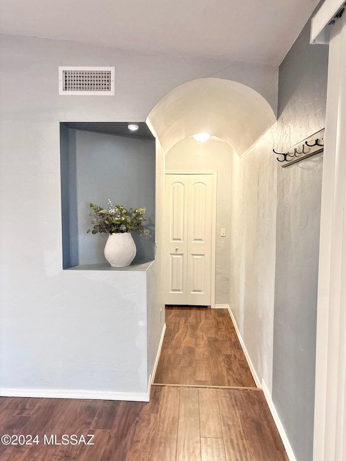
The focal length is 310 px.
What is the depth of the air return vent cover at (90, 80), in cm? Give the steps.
Edges: (58, 80), (115, 81)
Real span ≈ 38.4 cm
Span in the image = √((115 − 58)² + (81 − 80)²) = 57 px
Depth = focal length × real span / span in the image = 310 × 38.4 / 57 = 208.8 cm
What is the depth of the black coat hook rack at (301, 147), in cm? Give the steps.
Edges: (276, 159), (323, 139)
Real span ≈ 25.7 cm
Span in the image = √((323 − 276)² + (159 − 139)²) = 51 px
Depth = focal length × real span / span in the image = 310 × 25.7 / 51 = 156.2 cm
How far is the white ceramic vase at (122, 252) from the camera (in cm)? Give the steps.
Edges: (120, 232), (120, 267)
Real span ≈ 25.6 cm
Span in the image = 267 − 232 = 35 px
Depth = focal length × real span / span in the image = 310 × 25.6 / 35 = 226.7 cm
